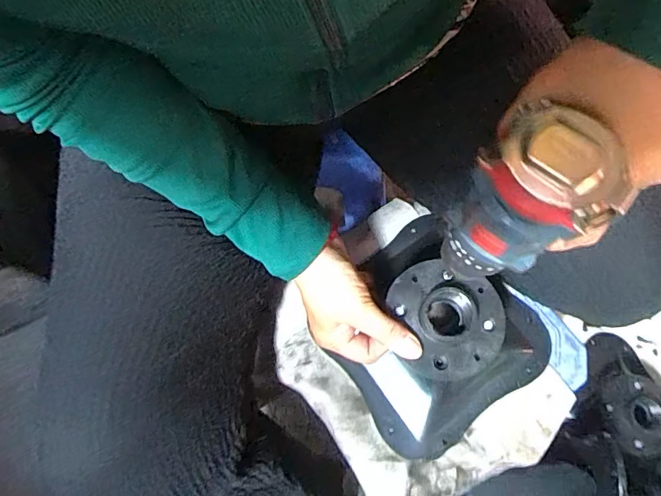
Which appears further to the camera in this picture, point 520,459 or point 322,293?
point 520,459

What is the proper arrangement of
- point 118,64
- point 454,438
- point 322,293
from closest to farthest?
1. point 118,64
2. point 322,293
3. point 454,438

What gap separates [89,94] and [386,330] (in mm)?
257

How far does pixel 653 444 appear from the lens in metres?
0.58

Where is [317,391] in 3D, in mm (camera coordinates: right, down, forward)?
(-11, 130, 427)

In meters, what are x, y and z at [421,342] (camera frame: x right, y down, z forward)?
(0.072, 0.075, 0.375)

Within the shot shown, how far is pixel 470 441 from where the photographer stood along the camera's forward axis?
1.380ft

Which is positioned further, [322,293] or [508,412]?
[508,412]

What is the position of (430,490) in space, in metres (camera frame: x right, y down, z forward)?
(0.087, 0.211, 0.409)

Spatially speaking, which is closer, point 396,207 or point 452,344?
point 452,344

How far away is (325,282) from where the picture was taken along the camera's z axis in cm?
36.3

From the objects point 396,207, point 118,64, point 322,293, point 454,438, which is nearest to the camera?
point 118,64

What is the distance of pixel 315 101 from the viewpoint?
0.34m

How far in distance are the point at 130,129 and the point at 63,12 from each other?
0.244ft

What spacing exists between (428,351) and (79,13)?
32.3 cm

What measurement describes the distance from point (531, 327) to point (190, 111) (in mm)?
356

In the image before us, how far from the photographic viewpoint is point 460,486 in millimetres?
411

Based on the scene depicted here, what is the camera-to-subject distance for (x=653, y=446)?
0.58 m

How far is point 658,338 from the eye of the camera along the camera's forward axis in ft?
2.31

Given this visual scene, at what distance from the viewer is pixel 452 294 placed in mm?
372

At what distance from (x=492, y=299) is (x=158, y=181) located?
0.908ft

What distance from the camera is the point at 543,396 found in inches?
17.11

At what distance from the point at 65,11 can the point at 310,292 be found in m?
0.24
